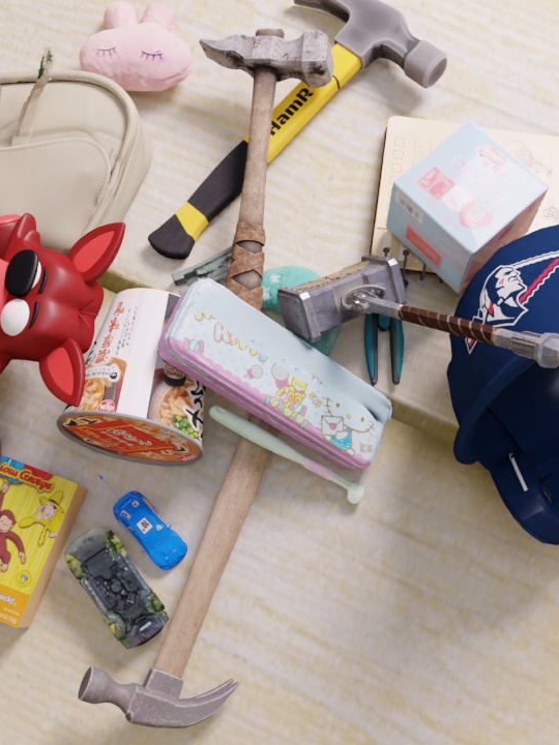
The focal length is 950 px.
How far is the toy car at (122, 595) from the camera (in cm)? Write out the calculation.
Edge pixels: (81, 534), (152, 639)
Actual size ≈ 10.7 cm
Size in pixels = √((152 - 81)² + (639 - 534)²) = 127 px
Depth = focal length · actual size / size in pixels = 950 · 10.7 / 127 = 80.0 cm
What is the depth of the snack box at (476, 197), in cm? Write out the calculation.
Edge pixels: (510, 153), (415, 255)
Actual size ≈ 11.9 cm
Size in pixels = √((510 - 415)² + (255 - 153)²) = 139 px
Depth = focal length · actual size / size in pixels = 950 · 11.9 / 139 = 81.3 cm
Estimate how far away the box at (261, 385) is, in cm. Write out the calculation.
Edge pixels: (173, 310), (382, 438)
Actual size ≈ 20.4 cm
Size in pixels = √((382 - 173)² + (438 - 310)²) = 245 px
Depth = focal length · actual size / size in pixels = 950 · 20.4 / 245 = 79.1 cm
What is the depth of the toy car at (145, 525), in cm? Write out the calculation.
Edge pixels: (119, 495), (178, 563)
Actual size ≈ 7.7 cm
Size in pixels = √((178 - 119)² + (563 - 495)²) = 90 px
Depth = focal length · actual size / size in pixels = 950 · 7.7 / 90 = 81.3 cm
